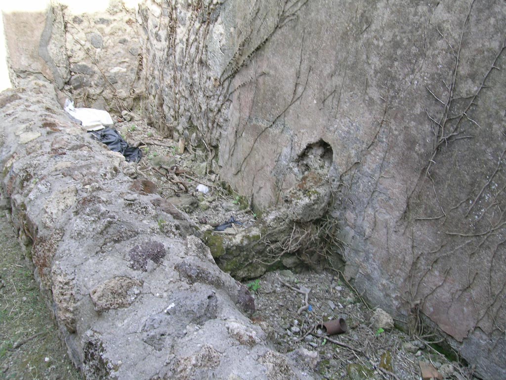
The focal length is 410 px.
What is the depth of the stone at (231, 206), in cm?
320.0
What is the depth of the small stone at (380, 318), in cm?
222.1
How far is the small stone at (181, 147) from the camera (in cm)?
456.3
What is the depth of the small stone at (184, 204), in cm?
318.1
